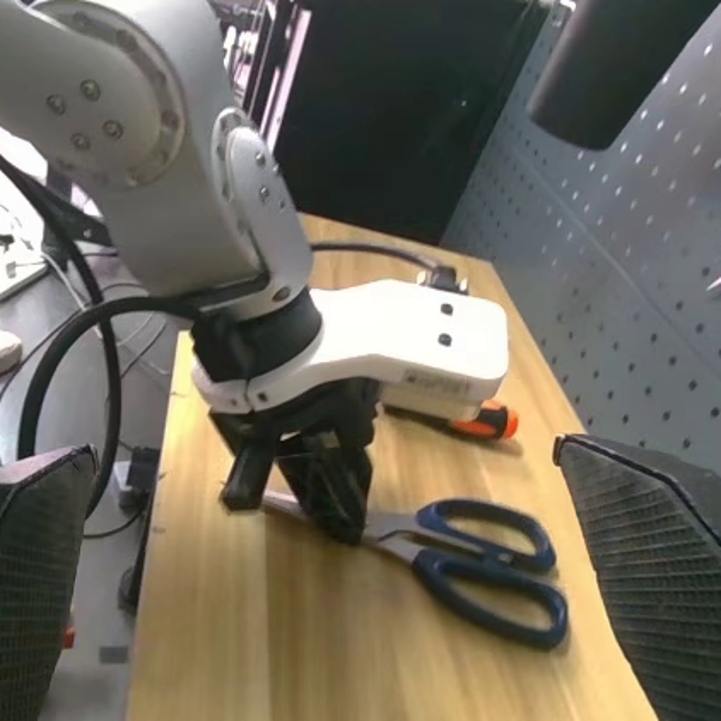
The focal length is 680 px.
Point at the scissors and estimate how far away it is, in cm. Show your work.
Location: (417, 535)
Endpoints: (389, 513), (564, 601)
Apparent size = sqrt((564 - 389)**2 + (601 - 513)**2) = 196 px
Actual size ~ 9.3 cm
Depth = focal length * actual size / apparent size = 680 * 9.3 / 196 = 32.3 cm
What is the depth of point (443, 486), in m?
0.38
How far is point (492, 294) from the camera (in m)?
0.60
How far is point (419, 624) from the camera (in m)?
0.30
